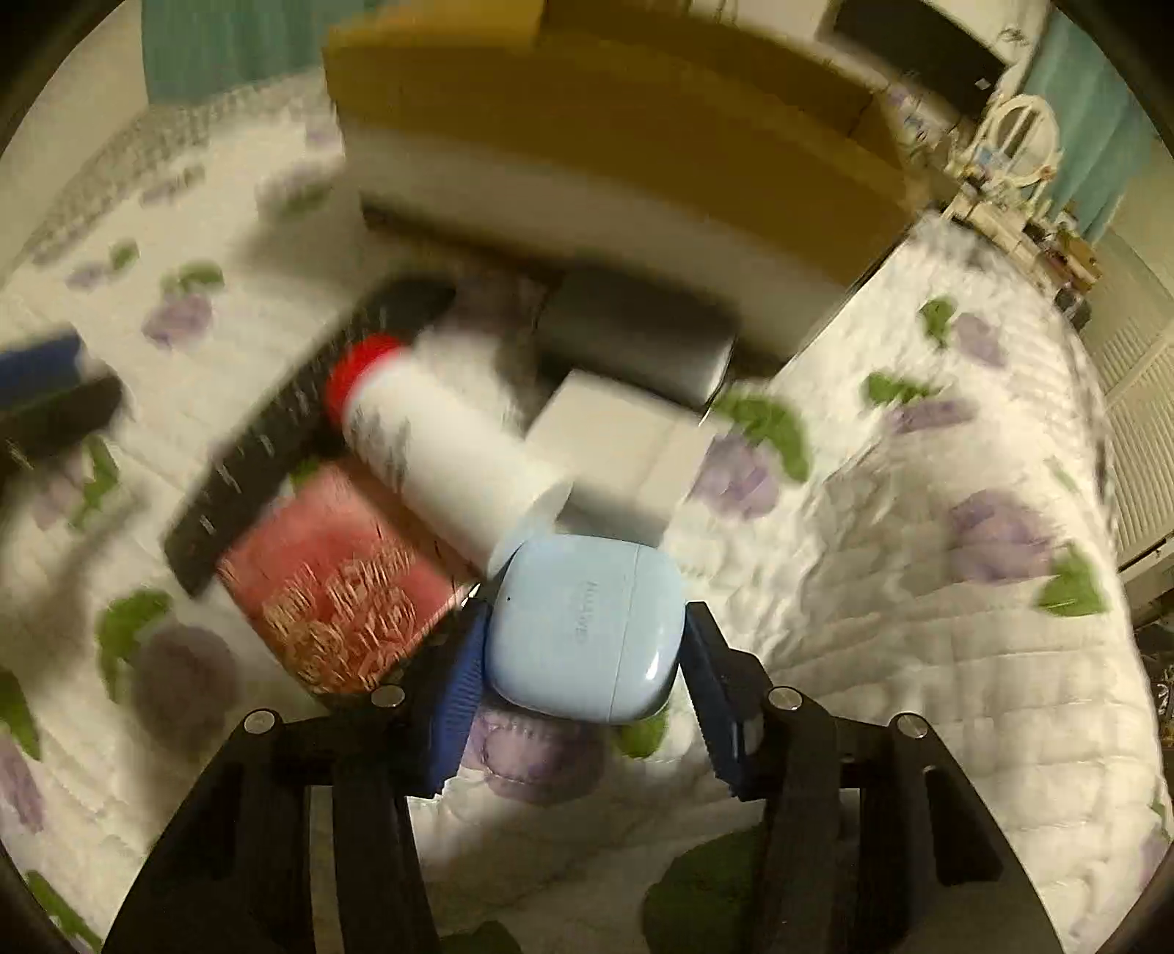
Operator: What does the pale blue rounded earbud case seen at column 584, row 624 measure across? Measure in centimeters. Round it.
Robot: The estimated width of the pale blue rounded earbud case seen at column 584, row 624 is 4 centimetres.
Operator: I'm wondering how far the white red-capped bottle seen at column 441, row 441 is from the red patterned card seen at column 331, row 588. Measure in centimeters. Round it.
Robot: The red patterned card seen at column 331, row 588 and the white red-capped bottle seen at column 441, row 441 sit about 5 centimetres from each other.
